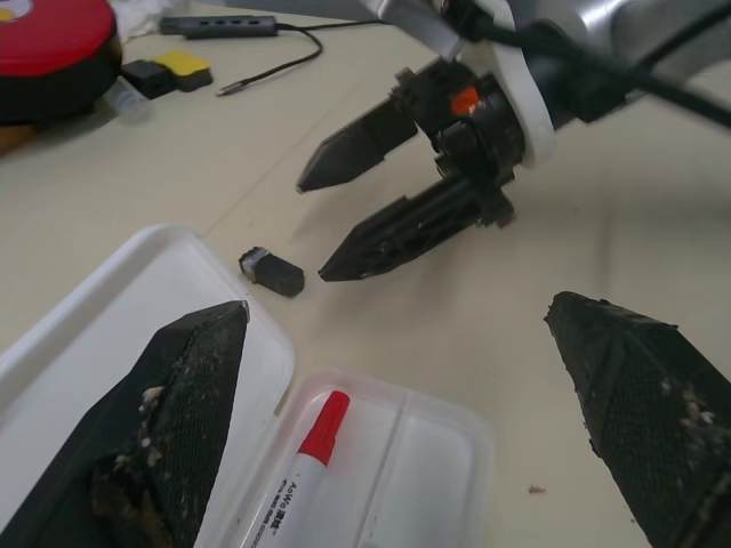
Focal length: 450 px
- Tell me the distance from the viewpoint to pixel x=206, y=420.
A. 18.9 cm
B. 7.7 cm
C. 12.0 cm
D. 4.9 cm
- B. 7.7 cm
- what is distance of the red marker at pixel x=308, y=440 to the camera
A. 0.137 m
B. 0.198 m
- B. 0.198 m
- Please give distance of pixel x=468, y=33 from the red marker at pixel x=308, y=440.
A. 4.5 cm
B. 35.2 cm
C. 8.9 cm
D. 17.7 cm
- D. 17.7 cm
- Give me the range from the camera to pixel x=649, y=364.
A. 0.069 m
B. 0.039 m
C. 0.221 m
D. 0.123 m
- A. 0.069 m
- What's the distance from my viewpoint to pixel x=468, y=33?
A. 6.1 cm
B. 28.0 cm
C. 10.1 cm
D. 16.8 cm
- D. 16.8 cm
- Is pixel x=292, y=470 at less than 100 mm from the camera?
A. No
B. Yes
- A. No
